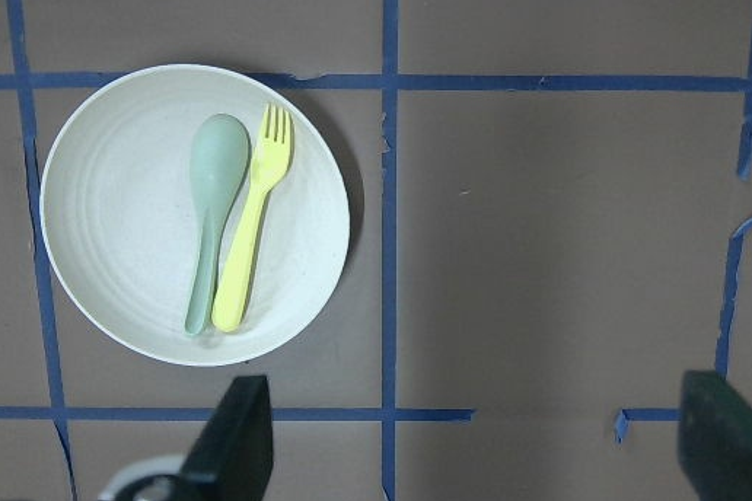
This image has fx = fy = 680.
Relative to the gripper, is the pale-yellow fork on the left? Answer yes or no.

Yes.

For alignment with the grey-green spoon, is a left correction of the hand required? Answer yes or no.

Yes.

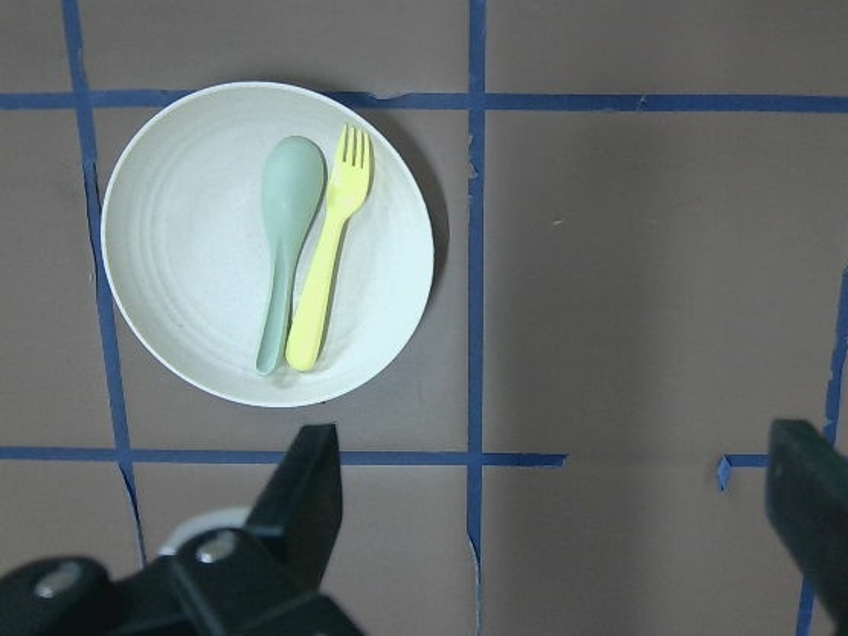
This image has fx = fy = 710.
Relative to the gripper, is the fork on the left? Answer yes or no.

Yes.

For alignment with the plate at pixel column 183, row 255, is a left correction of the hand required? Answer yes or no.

Yes.

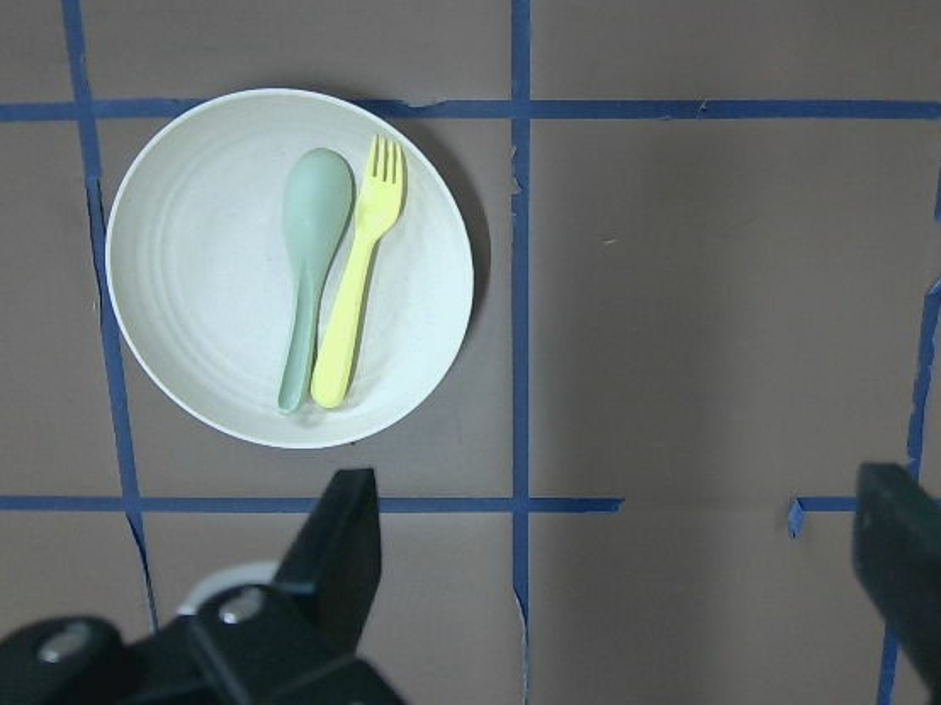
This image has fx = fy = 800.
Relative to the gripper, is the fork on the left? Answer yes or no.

Yes.

